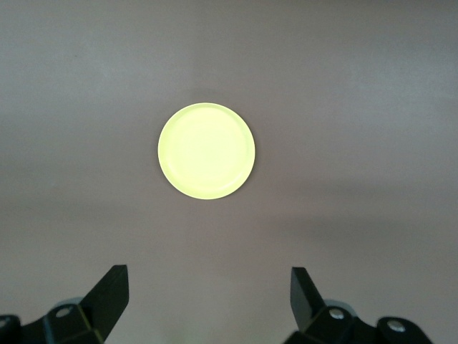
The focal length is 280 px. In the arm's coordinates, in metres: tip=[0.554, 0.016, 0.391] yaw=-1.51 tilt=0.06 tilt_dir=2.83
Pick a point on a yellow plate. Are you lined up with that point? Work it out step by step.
Yellow plate: pixel (205, 147)
Going straight down, the gripper lands at: (227, 169)
Gap right in the picture ~ -0.042 m
Gap up in the picture ~ 0.045 m
Picture right, in the arm's axes = (cos(yaw), sin(yaw)) = (cos(-1.51), sin(-1.51)) = (0.061, -0.998)
Picture up, in the arm's axes = (-sin(yaw), cos(yaw)) = (0.998, 0.061)
Move = gap right * picture right + gap up * picture up = -0.042 * (0.061, -0.998) + 0.045 * (0.998, 0.061) = (0.042, 0.045) m
Target = tip + move = (0.554, 0.016) + (0.042, 0.045) = (0.596, 0.061) m
Distance to move = sqrt(0.042**2 + 0.045**2) = 0.062 m
Lined up (within 0.02 m)? 0.062 >= 0.02, so no
